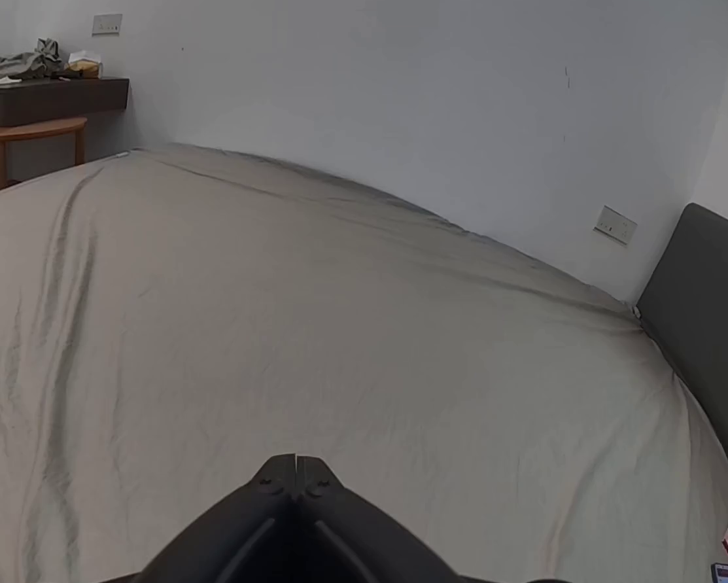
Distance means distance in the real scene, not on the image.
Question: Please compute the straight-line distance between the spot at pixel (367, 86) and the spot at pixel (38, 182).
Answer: 1.056m

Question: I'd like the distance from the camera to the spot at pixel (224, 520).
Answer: 0.069m

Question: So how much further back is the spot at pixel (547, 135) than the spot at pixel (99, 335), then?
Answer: 0.760m

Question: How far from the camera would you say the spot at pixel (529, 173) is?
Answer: 1.208m

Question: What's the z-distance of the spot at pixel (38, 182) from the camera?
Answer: 0.677m

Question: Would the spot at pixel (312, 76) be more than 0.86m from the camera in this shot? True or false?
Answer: true

